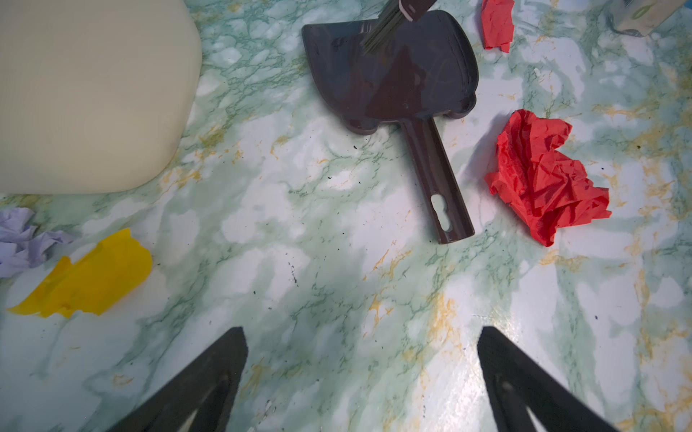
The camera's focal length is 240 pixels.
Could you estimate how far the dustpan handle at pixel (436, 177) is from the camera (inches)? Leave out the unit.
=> 8.0
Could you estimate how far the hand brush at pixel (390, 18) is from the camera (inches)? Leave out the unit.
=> 6.4
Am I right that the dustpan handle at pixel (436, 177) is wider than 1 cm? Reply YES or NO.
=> YES
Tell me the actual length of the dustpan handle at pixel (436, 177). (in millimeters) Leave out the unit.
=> 105
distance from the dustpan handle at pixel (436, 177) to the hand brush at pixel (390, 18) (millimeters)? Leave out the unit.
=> 113
